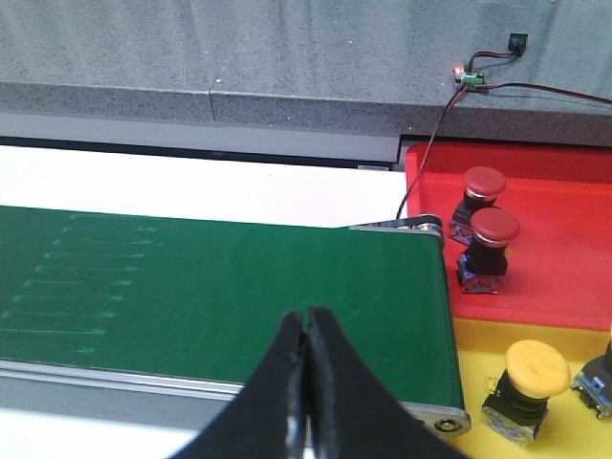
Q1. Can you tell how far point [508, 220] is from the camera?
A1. ~394 mm

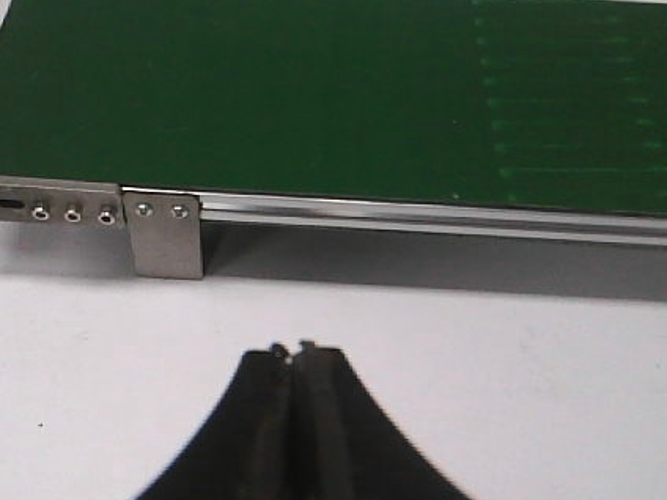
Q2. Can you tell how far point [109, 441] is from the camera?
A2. ~341 mm

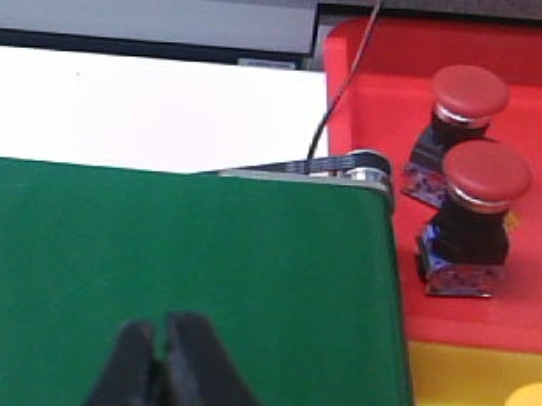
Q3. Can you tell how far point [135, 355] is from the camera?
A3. ~103 mm

